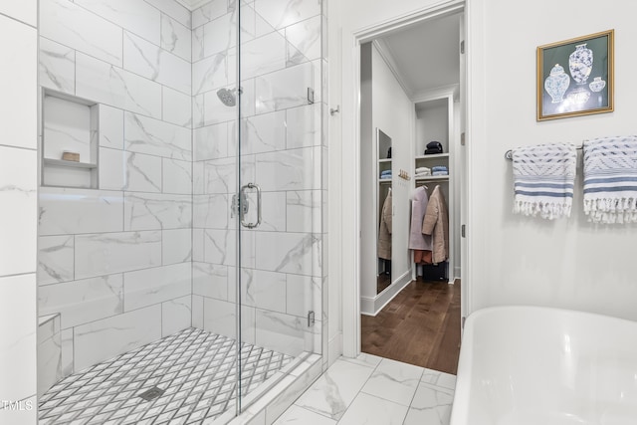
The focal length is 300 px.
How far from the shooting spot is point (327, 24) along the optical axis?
6.81 ft

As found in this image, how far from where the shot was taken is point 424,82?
13.6 ft

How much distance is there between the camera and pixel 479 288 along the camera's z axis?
66.2 inches

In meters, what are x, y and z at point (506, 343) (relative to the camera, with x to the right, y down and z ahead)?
(0.86, 0.60, 1.38)

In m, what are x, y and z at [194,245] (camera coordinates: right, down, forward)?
(-0.99, 0.26, 2.42)

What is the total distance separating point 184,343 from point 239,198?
3.94 feet

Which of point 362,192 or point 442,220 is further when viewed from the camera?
point 442,220

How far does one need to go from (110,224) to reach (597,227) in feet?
9.13

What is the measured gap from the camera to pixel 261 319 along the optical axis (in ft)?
6.18

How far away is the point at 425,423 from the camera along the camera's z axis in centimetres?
146

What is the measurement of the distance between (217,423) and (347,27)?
2.44 meters

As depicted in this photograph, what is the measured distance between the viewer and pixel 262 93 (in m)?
1.89

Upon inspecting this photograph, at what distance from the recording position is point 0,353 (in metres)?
0.65

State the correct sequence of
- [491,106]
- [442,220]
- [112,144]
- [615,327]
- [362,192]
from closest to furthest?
[615,327]
[491,106]
[112,144]
[362,192]
[442,220]

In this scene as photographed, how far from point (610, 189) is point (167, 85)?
9.14 feet

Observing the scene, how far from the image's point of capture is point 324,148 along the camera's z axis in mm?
2021

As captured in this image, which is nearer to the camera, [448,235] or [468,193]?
[468,193]

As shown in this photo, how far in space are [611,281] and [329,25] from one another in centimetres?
218

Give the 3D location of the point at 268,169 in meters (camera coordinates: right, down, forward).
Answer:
(-0.32, -0.27, 1.92)

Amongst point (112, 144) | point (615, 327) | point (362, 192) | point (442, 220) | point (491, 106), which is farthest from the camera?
point (442, 220)

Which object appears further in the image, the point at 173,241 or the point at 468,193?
the point at 173,241

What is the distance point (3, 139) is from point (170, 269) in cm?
186

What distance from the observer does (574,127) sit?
1.48 m
